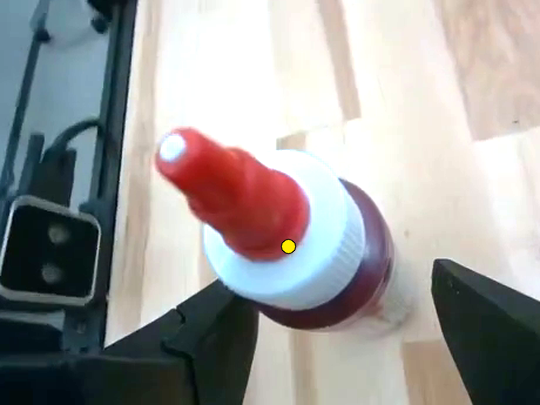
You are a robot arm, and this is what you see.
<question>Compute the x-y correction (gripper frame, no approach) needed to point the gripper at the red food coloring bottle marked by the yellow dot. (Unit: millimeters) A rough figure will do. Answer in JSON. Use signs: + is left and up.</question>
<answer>{"left_mm": 14, "up_mm": 27}</answer>
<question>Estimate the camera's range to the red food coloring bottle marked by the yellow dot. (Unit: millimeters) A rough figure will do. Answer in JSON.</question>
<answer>{"value_mm": 65}</answer>
